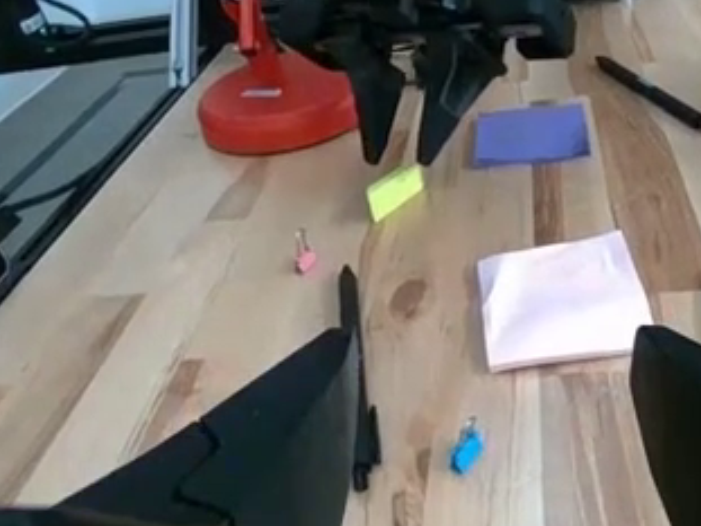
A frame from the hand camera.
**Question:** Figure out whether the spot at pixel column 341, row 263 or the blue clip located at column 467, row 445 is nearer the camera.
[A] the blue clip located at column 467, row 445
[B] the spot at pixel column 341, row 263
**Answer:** A

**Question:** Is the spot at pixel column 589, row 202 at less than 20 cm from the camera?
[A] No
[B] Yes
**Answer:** A

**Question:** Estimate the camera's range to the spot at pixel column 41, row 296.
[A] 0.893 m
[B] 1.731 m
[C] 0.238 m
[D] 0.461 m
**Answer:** D

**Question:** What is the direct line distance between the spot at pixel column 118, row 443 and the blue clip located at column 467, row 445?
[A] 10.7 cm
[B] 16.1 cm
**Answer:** B

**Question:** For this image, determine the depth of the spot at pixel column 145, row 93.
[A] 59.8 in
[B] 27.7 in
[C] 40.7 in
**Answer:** B

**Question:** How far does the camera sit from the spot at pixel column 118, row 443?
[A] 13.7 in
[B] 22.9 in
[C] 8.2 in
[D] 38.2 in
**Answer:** A

